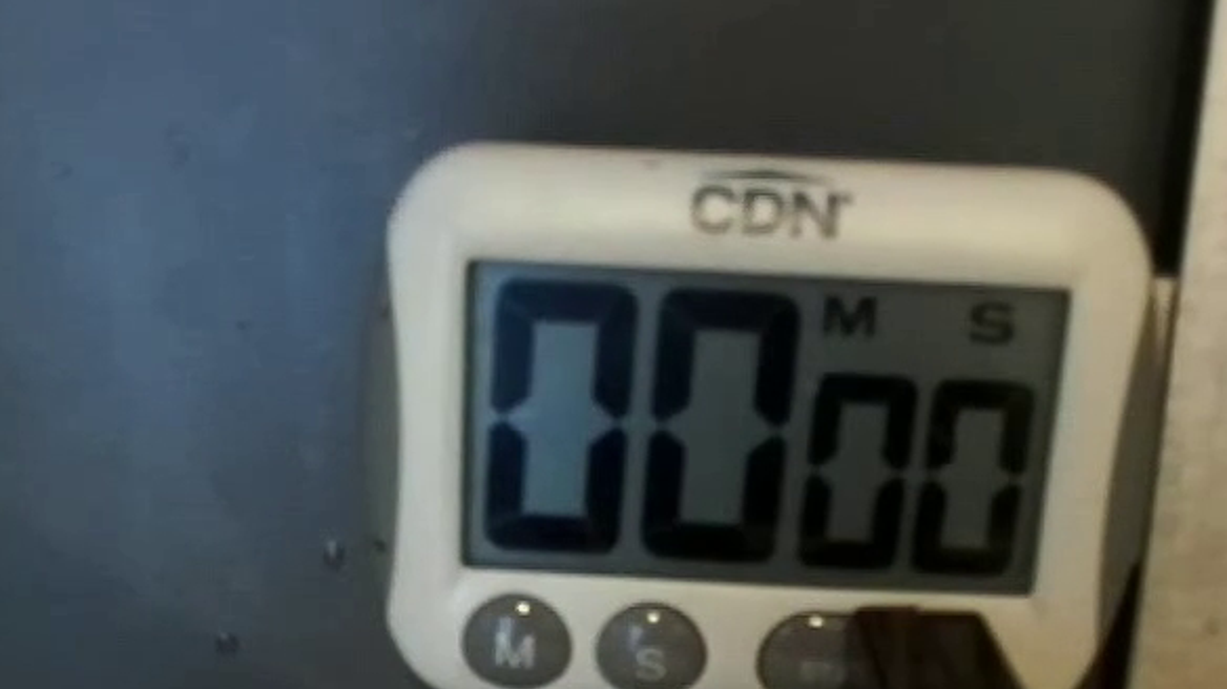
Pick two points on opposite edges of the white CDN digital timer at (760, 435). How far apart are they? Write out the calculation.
Physical span ≈ 7.7 cm
Endpoints: (393, 418), (1117, 452)
Span in pixels = √((1117 − 393)² + (452 − 418)²) = 725 px
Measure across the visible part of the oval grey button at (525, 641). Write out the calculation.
Physical span ≈ 1.2 cm
Endpoints: (463, 641), (570, 641)
Span in pixels = 570 − 463 = 107 px
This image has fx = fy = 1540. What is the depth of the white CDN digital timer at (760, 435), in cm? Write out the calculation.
Depth = focal length × physical span ÷ span in pixels = 1540 × 7.7 ÷ 725 = 16.4 cm
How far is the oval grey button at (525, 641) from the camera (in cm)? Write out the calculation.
Depth = focal length × physical span ÷ span in pixels = 1540 × 1.2 ÷ 107 = 17.3 cm
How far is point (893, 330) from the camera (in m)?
0.16
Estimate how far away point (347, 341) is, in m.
0.19
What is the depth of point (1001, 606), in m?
0.17
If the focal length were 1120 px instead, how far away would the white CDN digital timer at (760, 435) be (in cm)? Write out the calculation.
Depth = focal length × physical span ÷ span in pixels = 1120 × 7.7 ÷ 725 = 11.9 cm
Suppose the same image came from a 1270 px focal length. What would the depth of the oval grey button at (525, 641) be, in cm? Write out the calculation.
Depth = focal length × physical span ÷ span in pixels = 1270 × 1.2 ÷ 107 = 14.2 cm
